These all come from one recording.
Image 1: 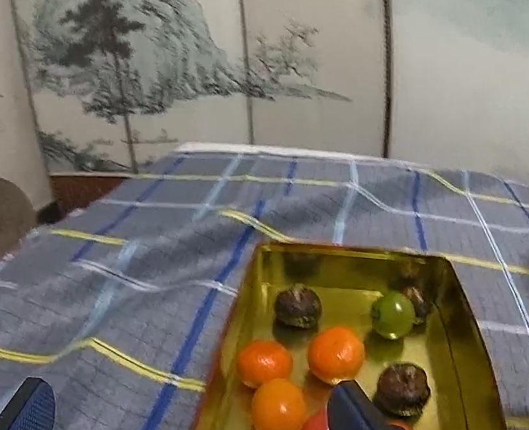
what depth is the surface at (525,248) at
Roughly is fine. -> 44 centimeters
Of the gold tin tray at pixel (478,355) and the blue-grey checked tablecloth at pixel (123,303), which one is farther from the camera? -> The blue-grey checked tablecloth
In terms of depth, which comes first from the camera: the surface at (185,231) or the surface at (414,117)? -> The surface at (185,231)
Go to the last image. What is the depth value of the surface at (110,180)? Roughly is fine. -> 159 centimeters
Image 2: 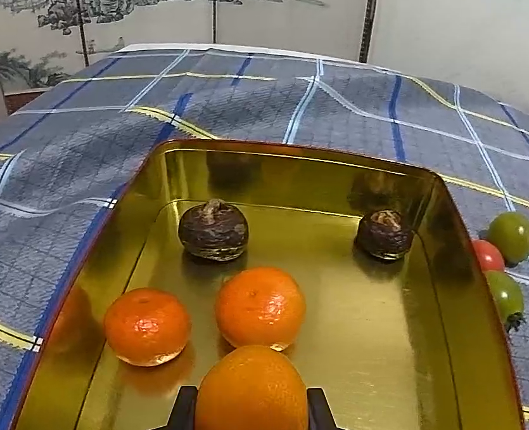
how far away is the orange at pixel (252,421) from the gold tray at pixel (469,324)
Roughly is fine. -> 13 centimeters
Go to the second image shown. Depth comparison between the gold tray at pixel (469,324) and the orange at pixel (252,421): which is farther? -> The gold tray
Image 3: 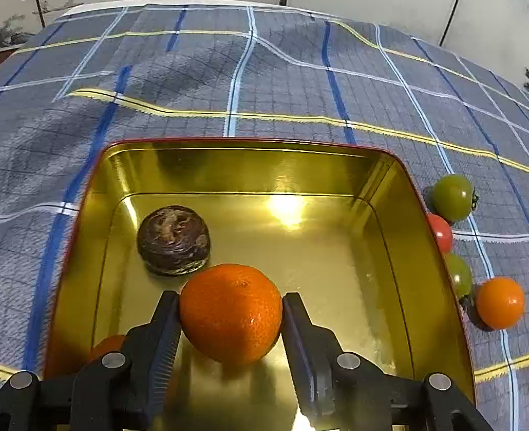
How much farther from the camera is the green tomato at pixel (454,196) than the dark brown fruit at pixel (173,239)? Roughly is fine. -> 5 centimeters
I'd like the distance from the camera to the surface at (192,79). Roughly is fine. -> 26 centimeters
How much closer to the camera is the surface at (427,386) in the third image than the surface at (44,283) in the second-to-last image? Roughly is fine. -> 13 centimeters
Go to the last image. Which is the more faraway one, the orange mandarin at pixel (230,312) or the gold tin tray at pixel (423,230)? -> The gold tin tray
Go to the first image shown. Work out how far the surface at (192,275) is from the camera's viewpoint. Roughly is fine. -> 38 centimeters
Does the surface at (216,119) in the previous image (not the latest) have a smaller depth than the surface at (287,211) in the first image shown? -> Yes
